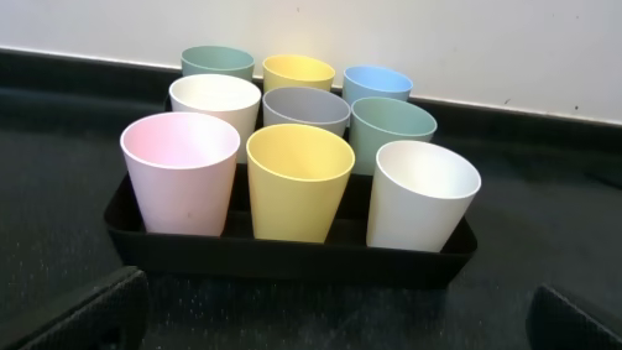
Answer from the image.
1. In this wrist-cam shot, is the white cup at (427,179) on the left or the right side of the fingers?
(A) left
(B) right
B
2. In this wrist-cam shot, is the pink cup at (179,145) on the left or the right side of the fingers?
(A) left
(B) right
A
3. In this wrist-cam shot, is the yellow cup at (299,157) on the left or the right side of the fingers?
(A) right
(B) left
B
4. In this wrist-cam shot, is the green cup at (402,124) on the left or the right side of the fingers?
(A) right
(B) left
A
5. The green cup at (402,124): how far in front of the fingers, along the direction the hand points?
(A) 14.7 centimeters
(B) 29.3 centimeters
B
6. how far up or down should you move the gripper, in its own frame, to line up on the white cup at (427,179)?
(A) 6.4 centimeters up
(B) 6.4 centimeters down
B
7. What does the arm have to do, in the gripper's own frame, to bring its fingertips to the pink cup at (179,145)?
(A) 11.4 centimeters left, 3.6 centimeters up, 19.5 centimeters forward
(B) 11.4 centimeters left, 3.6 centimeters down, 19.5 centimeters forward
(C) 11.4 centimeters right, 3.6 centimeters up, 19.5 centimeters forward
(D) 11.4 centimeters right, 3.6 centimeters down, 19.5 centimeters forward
B
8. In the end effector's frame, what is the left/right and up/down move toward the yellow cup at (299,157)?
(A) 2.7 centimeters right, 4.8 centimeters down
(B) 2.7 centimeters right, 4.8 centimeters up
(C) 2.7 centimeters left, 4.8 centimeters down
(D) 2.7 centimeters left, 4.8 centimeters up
C
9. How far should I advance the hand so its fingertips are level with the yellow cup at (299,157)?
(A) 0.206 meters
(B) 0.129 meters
A
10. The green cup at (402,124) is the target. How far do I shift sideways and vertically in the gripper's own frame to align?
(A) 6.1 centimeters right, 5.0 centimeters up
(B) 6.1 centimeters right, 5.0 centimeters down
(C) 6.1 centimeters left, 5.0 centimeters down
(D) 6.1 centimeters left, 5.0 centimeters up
B
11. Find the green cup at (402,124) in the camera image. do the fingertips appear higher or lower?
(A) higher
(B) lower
B
